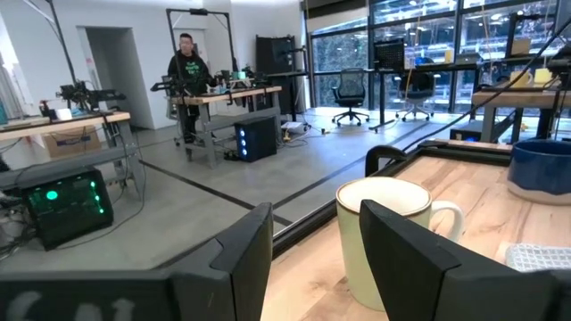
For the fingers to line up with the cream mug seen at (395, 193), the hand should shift 9.9 cm right.
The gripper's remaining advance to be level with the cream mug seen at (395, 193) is 17.2 cm.
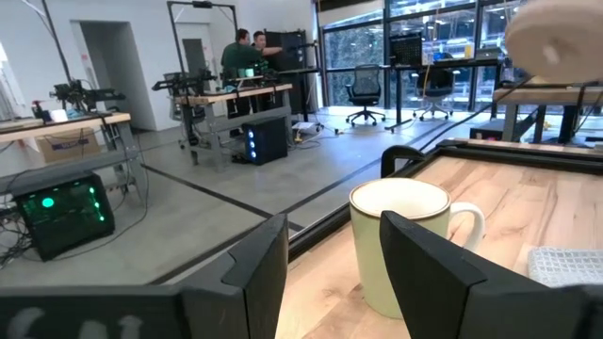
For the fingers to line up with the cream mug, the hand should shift 9.0 cm right.
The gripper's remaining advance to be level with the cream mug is 17.1 cm.
